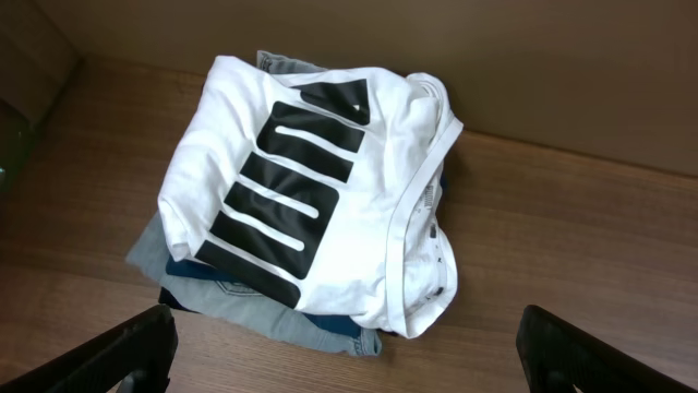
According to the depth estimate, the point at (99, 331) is 36.0 cm from the camera.
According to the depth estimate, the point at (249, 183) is 28.3 cm from the camera.
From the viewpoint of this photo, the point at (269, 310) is 32.3 cm away.
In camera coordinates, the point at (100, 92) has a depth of 46.6 cm.
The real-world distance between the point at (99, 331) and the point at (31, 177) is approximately 21.3 cm.
